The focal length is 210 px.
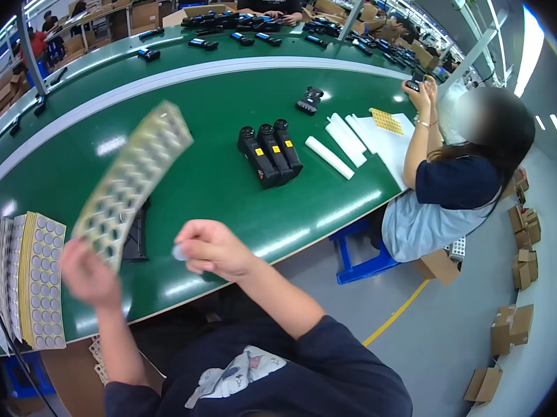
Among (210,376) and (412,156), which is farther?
(412,156)

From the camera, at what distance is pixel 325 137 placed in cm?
64.5

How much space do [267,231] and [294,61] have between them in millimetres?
886

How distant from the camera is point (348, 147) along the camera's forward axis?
638 mm

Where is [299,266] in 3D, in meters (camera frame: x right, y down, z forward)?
(0.115, 0.324, 1.154)

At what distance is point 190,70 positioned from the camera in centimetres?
64.1

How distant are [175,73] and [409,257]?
3.876ft

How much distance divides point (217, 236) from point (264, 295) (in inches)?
5.09

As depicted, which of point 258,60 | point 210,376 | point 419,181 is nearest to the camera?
point 210,376

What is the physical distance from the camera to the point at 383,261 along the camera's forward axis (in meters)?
0.91

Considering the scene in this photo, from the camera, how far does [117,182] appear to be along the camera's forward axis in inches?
10.80

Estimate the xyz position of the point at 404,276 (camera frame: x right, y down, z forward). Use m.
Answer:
(0.960, 0.507, 1.351)

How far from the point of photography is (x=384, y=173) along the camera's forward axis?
692 millimetres

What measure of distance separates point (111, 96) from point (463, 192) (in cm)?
121.4

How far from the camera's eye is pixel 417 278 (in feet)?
4.67

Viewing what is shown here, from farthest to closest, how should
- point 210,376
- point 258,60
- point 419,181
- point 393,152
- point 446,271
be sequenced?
point 446,271
point 258,60
point 393,152
point 419,181
point 210,376

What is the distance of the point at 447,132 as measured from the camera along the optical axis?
874 mm

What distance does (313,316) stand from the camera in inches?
14.60

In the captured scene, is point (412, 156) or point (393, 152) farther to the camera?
point (393, 152)

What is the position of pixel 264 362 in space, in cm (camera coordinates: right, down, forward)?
(-2.0, 25.5, 28.5)

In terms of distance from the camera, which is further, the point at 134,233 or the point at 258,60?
the point at 258,60

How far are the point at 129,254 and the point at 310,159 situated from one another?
529mm

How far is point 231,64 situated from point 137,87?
15.59 inches
